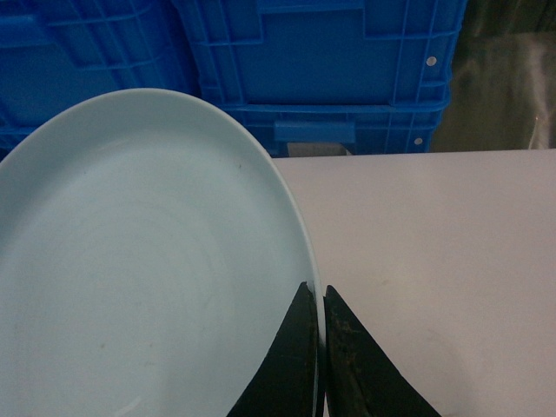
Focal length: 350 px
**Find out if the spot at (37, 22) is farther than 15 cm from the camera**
yep

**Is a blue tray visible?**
yep

